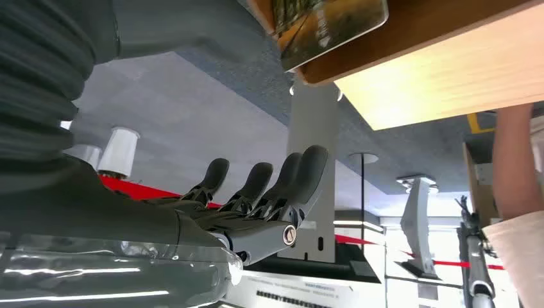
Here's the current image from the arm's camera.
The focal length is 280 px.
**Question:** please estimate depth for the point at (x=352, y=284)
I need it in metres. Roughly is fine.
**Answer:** 0.61 metres

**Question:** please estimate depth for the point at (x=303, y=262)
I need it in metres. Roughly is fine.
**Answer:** 0.68 metres

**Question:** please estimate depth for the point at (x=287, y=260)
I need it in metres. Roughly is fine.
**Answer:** 0.69 metres

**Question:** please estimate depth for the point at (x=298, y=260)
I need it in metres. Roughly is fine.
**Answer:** 0.69 metres

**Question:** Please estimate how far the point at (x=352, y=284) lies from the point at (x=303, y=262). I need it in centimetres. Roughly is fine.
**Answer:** 13 centimetres

